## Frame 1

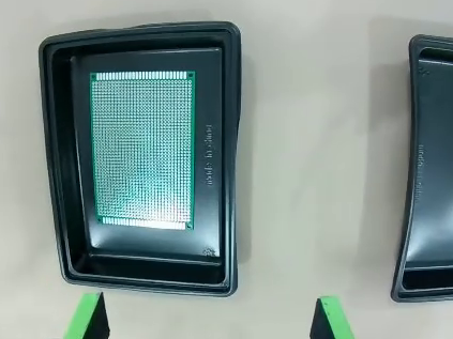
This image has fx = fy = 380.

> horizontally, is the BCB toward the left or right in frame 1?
Left
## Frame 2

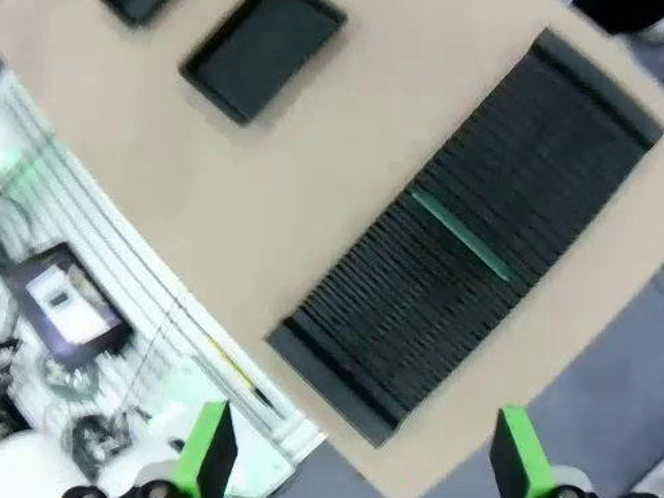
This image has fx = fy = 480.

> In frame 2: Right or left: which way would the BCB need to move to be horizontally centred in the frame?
Left
